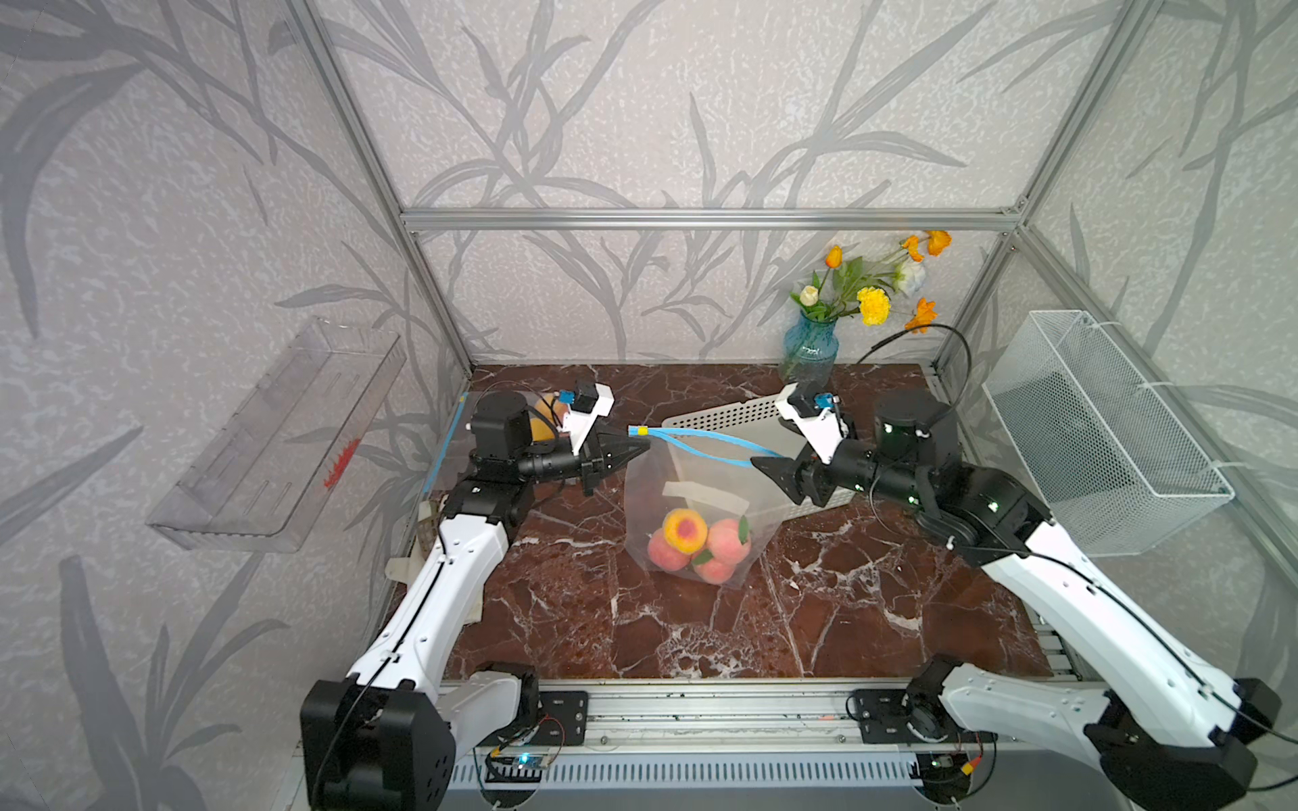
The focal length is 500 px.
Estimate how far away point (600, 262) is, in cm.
106.5
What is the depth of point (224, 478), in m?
0.618
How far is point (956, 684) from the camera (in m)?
0.630
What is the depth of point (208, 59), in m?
0.598
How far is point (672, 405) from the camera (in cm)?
115.3
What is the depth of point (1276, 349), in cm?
57.5
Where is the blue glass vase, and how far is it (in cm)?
(808, 351), 110.2 cm
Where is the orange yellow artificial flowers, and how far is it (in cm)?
(864, 290), 94.6 cm
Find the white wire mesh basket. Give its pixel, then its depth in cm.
(1132, 486), 60.9 cm
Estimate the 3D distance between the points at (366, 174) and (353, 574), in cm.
69.6
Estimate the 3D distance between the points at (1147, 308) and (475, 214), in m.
1.130
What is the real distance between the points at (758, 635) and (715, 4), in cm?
98.3
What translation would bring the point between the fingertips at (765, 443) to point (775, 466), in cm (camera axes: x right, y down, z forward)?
-0.1, 2.1, -7.0
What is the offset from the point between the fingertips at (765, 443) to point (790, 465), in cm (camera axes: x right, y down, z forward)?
1.4, 1.8, -8.7
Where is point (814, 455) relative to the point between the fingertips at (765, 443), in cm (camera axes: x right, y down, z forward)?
3.9, 0.7, -9.3
